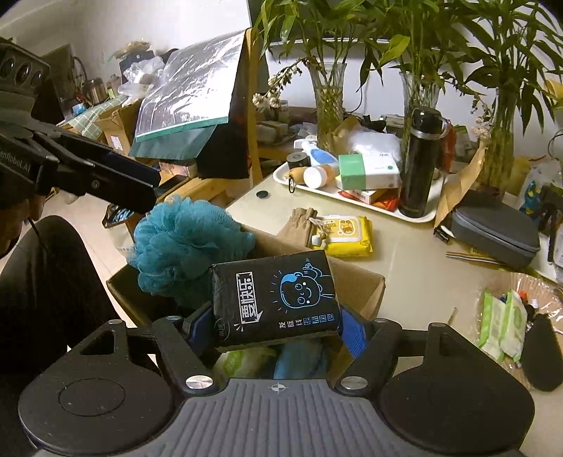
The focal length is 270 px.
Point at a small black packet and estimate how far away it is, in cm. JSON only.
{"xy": [268, 300], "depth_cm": 12.1}
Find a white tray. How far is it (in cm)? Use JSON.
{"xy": [329, 191], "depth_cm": 63.6}
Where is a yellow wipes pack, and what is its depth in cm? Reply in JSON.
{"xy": [343, 235], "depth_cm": 46.8}
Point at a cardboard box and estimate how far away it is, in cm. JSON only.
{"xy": [118, 124], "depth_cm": 92.2}
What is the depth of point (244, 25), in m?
1.04
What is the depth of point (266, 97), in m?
0.51
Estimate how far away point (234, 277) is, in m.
0.13
